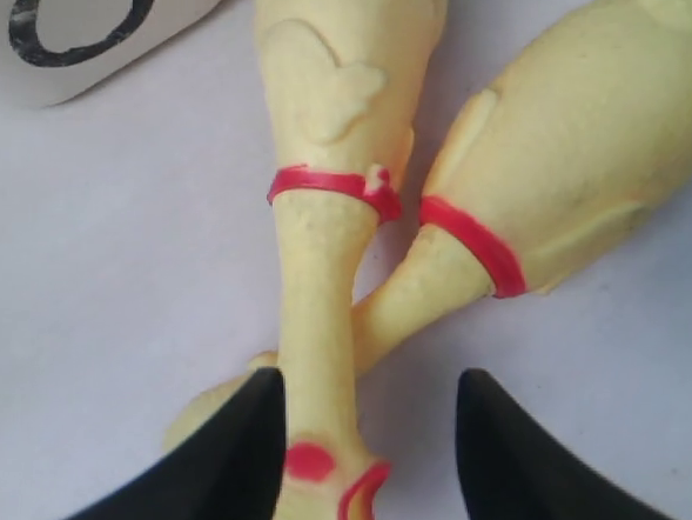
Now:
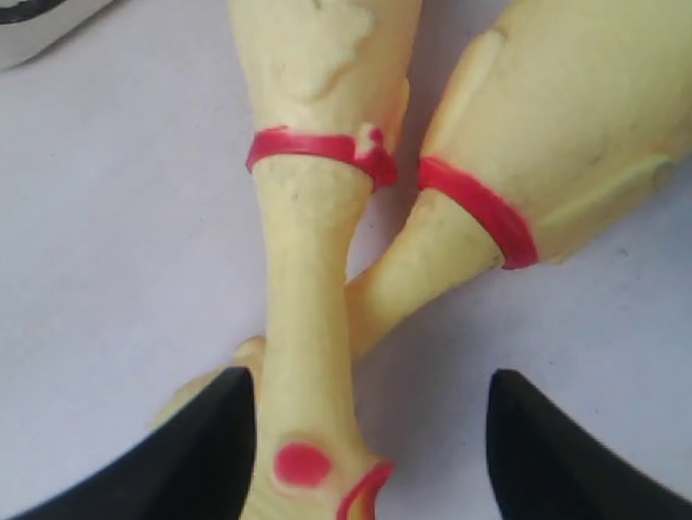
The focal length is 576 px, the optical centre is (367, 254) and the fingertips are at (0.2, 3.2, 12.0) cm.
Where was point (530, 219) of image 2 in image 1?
[519, 253]
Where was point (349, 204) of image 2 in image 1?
[358, 233]
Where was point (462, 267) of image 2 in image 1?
[457, 294]
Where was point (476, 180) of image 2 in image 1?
[471, 217]
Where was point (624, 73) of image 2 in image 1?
[601, 130]
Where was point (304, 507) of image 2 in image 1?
[310, 500]
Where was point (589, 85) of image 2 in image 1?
[571, 139]
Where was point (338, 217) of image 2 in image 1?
[348, 244]
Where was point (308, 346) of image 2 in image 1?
[316, 358]
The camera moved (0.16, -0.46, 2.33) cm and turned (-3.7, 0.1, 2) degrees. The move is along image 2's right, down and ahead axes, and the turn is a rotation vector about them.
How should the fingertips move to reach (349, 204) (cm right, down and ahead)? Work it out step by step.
Match in image 1: (358, 233)
Lens distortion: small
Without the rotation = (358, 233) rotated by (3.7, -0.1, -2) degrees = (356, 196)
Shift in y = 196 - 204 = -8 px, too small to triangulate
Depth: about 18.2 cm
Right of the camera = (x - centre x) * depth / focal length = (349 - 367) * 18.2 / 576 = -0.6 cm
Down from the camera = (y - centre y) * depth / focal length = (204 - 254) * 18.2 / 576 = -1.6 cm
From the fingertips = (right, down, depth) - fingertips = (-0.6, -1.6, 18.2) - (0.2, 3.2, 12.0) = (-0.8, -4.8, 6.2) cm
Between the fingers? no
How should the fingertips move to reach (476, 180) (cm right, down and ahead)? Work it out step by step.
Match in image 1: (471, 217)
Lens distortion: small
Without the rotation = (471, 217) rotated by (3.7, -0.1, -2) degrees = (469, 176)
Shift in x = 469 - 476 = -7 px, too small to triangulate
Depth: about 18.7 cm
Right of the camera = (x - centre x) * depth / focal length = (476 - 367) * 18.7 / 576 = 3.5 cm
Down from the camera = (y - centre y) * depth / focal length = (180 - 254) * 18.7 / 576 = -2.4 cm
From the fingertips = (right, down, depth) - fingertips = (3.5, -2.4, 18.7) - (0.2, 3.2, 12.0) = (3.3, -5.6, 6.7) cm
Between the fingers? no
